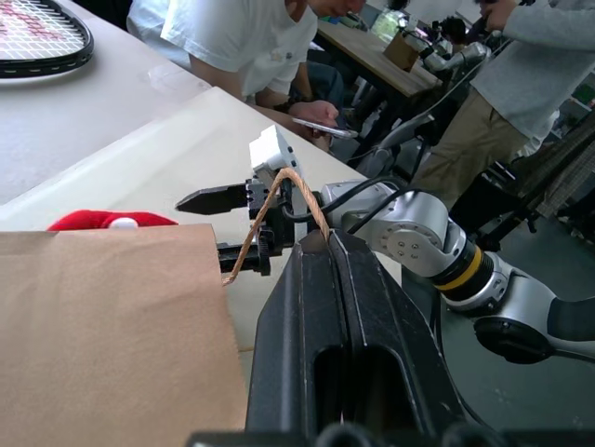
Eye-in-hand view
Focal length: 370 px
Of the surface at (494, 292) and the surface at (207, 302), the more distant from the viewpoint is the surface at (494, 292).
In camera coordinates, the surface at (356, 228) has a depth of 12 inches.
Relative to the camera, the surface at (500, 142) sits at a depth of 51 inches.
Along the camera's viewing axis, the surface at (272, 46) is 34 inches out.
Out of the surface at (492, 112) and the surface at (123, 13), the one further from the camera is the surface at (492, 112).
